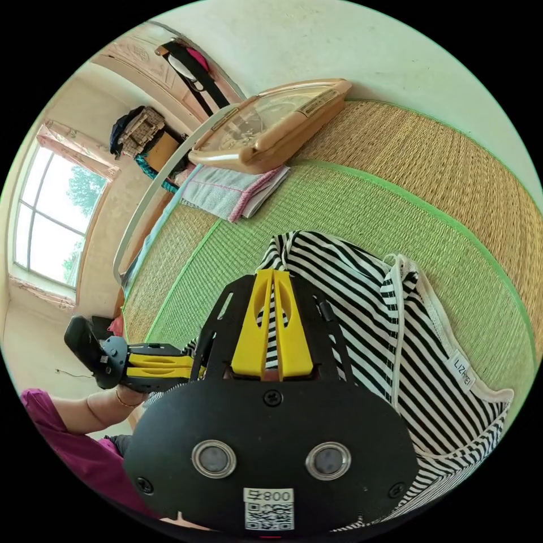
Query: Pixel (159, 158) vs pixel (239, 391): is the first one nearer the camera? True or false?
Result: False
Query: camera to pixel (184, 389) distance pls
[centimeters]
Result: As far as I can tell, pixel (184, 389) is 4.4 cm from the camera.
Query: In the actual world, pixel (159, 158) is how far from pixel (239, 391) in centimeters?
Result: The real-world distance between pixel (159, 158) and pixel (239, 391) is approximately 234.7 cm.
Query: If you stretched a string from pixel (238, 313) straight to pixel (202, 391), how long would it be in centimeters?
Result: The real-world distance between pixel (238, 313) and pixel (202, 391) is approximately 4.5 cm.
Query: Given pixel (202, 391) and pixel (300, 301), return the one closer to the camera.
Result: Comparing how far pixel (202, 391) and pixel (300, 301) are from the camera, the nearer is pixel (202, 391).
